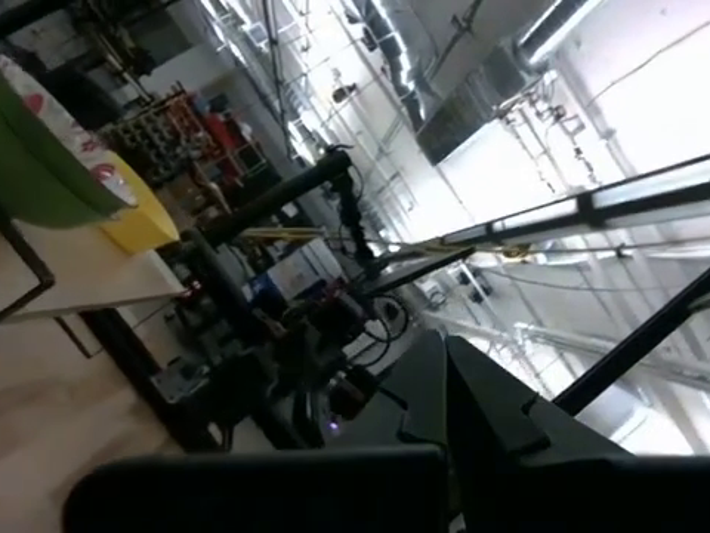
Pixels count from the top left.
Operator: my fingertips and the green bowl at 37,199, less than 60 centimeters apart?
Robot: Yes
